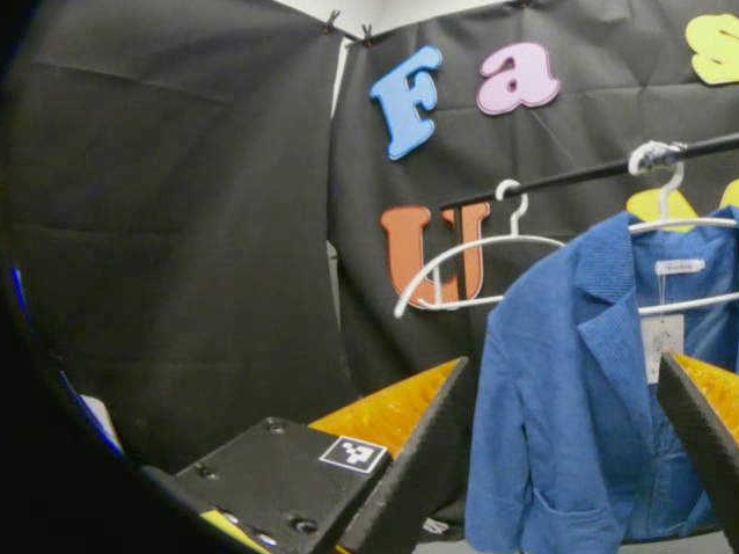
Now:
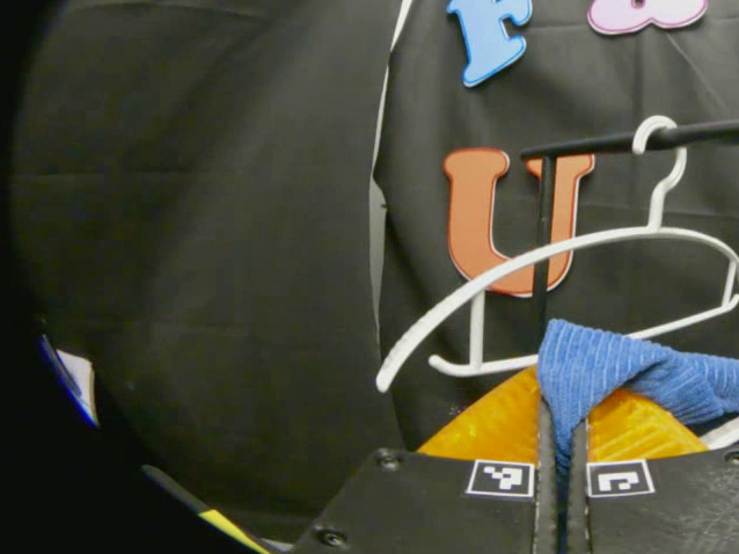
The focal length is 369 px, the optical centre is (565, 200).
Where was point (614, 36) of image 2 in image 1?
[496, 115]
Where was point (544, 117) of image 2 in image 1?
[452, 180]
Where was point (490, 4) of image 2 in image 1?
[404, 91]
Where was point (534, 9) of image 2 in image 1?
[438, 96]
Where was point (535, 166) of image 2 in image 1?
[449, 215]
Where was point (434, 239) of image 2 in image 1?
[380, 278]
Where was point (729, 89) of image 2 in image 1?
[576, 147]
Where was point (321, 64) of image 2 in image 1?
[280, 143]
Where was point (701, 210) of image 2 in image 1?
[565, 232]
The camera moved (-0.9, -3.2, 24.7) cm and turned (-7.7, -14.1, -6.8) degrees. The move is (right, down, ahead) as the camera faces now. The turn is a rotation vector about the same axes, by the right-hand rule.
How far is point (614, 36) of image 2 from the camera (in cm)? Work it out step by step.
In image 1: (496, 115)
Lens distortion: too large to triangulate
Estimated depth ≈ 55.4 cm
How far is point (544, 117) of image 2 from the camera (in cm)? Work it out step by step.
In image 1: (452, 180)
Lens distortion: too large to triangulate
Estimated depth ≈ 59.4 cm
